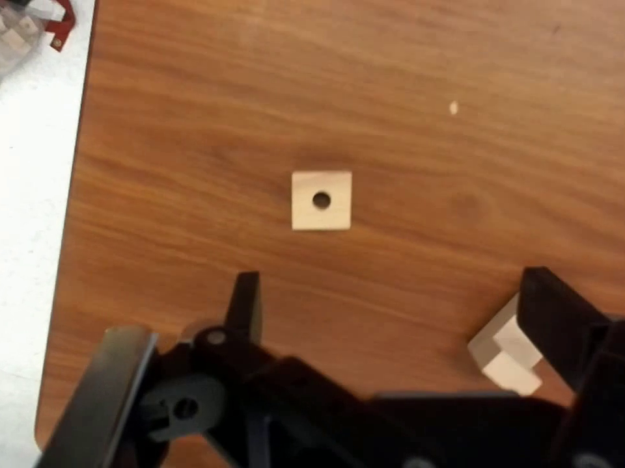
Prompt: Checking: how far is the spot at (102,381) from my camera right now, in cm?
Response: 9.7 cm

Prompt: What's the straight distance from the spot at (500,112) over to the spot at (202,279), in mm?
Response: 182 mm

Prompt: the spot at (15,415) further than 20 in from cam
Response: yes

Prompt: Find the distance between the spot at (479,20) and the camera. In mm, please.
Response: 234 mm

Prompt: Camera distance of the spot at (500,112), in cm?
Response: 24.2 cm

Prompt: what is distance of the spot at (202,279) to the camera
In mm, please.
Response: 268 mm

